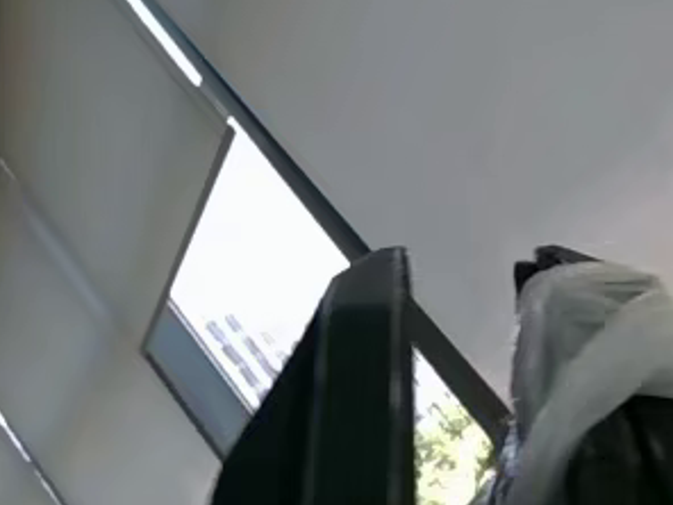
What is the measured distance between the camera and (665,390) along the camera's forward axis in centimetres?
7.1

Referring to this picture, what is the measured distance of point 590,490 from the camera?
0.069m

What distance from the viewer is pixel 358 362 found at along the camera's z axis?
0.071 meters

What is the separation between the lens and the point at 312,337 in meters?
0.080

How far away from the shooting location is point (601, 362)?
74 mm

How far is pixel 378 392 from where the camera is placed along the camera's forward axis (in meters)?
0.067

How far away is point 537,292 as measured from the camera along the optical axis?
91 mm
